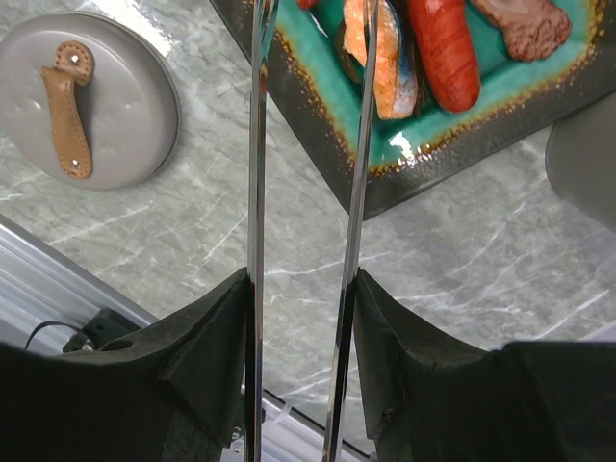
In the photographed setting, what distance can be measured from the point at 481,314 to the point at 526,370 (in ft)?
1.140

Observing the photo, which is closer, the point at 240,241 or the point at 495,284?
the point at 240,241

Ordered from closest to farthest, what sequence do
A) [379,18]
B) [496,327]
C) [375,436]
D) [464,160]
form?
[375,436] < [379,18] < [464,160] < [496,327]

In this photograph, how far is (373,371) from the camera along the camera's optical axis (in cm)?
8.8

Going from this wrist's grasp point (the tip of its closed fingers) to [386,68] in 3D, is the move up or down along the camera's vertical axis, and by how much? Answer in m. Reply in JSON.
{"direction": "up", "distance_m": 0.109}

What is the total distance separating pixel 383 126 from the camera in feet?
0.820

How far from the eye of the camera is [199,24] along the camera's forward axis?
0.229m

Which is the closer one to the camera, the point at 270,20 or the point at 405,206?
the point at 270,20

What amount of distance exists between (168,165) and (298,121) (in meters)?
0.102

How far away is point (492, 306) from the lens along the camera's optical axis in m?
0.341

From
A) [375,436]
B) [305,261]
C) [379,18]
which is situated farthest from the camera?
[305,261]

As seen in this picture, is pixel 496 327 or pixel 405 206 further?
pixel 496 327

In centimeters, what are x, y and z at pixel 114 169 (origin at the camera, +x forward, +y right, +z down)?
(24.7, -13.2, -3.9)

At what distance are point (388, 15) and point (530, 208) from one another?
0.614ft

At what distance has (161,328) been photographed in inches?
3.43

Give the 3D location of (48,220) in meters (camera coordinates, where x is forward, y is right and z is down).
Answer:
(0.290, -0.206, -0.006)

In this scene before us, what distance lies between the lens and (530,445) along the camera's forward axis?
0.031m

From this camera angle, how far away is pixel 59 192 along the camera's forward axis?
0.917 ft

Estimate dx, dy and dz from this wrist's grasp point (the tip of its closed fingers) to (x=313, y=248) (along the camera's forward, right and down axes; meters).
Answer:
(0.158, 0.004, -0.002)

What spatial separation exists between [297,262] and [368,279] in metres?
0.189

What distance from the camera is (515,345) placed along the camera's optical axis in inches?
1.33

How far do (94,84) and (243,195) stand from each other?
0.116 metres

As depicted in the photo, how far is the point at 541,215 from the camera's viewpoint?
0.975 feet

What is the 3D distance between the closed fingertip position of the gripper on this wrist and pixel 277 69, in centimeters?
13.7

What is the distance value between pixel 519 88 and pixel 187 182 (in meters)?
0.232

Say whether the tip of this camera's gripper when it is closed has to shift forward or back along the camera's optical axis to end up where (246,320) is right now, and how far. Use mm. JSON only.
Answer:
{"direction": "back", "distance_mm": 18}

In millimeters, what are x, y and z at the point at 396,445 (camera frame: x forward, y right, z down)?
(74, 16, 43)
